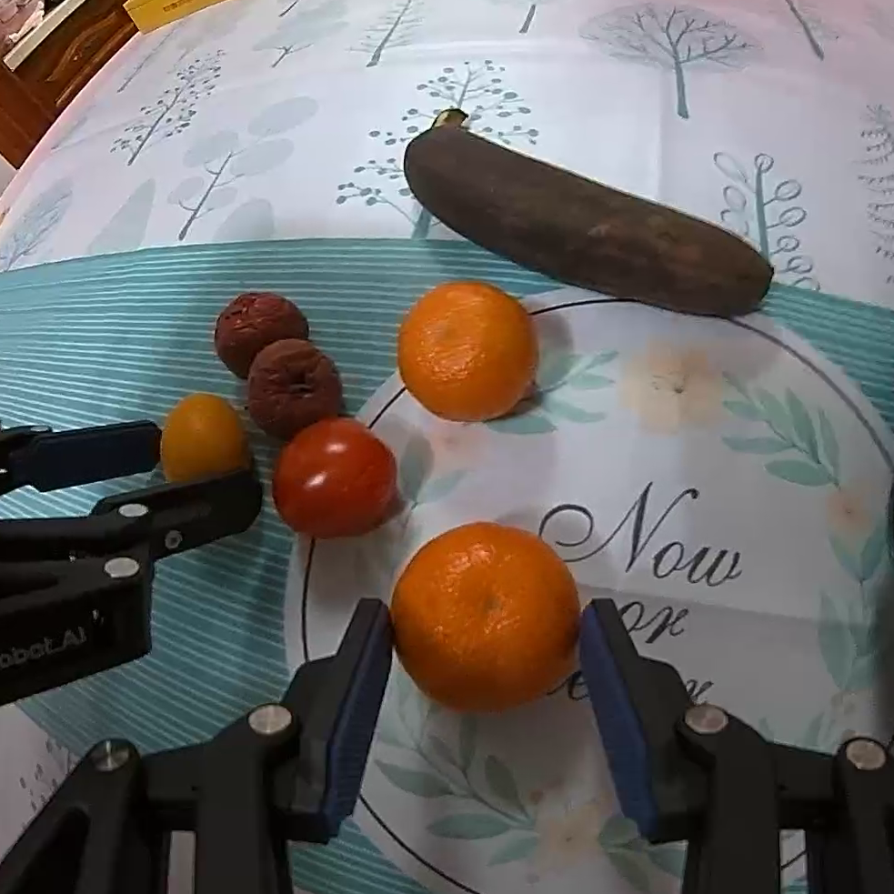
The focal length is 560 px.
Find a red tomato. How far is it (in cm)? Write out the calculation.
Pixel: (335, 477)
Opposite edges: (329, 418), (340, 538)
Size in pixels = √((340 - 329)² + (538 - 418)²) = 121 px
Real size ≈ 3.3 cm
Distance from the camera = focal length × real size / size in pixels = 560 × 3.3 / 121 = 15.3 cm
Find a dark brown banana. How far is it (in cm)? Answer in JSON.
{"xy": [588, 233], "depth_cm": 14.8}
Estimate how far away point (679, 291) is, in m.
0.150
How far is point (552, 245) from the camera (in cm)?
15.4
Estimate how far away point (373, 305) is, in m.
0.186
